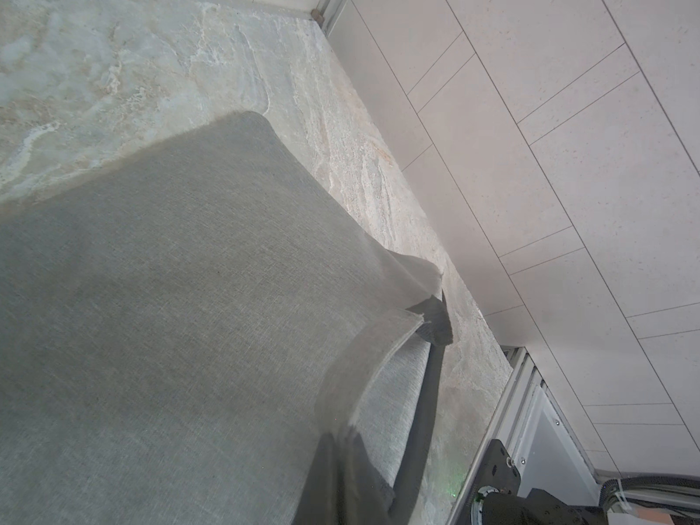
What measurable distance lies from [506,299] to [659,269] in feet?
0.71

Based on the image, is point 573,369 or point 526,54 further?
point 573,369

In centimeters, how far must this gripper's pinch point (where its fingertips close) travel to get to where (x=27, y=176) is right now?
31.3

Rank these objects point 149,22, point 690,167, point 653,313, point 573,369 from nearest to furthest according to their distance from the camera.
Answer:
point 149,22
point 690,167
point 653,313
point 573,369

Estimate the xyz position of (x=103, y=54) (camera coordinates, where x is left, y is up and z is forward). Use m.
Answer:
(0.255, 0.201, 0.300)

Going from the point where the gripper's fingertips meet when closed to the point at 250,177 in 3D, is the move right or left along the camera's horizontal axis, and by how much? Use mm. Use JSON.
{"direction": "left", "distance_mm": 115}

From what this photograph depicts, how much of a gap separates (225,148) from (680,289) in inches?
25.58

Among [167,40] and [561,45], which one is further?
[561,45]

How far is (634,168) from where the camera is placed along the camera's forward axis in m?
0.42

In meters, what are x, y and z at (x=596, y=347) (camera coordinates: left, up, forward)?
(-0.437, -0.142, 0.529)

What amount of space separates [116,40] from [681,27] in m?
0.64

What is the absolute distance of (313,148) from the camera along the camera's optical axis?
1.414 feet

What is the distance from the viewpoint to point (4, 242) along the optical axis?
0.20m

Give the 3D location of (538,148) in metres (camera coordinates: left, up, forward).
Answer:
(-0.298, 0.169, 0.477)

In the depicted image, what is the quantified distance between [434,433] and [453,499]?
7.5cm

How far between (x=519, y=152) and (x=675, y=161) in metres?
0.18

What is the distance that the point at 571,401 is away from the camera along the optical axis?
0.59 m

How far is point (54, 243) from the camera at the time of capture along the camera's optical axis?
219 mm

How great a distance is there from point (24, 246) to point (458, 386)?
1.650 ft

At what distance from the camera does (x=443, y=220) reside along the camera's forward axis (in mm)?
611

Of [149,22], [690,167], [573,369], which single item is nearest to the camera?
[149,22]

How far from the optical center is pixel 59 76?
270 mm

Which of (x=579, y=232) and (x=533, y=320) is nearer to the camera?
(x=579, y=232)

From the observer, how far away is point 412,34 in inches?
20.82

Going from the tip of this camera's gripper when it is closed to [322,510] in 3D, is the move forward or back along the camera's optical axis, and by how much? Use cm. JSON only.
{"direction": "back", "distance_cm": 3.3}

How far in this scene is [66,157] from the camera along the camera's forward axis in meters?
0.25

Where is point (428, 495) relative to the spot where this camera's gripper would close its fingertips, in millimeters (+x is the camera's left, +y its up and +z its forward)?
(-95, -210, 254)
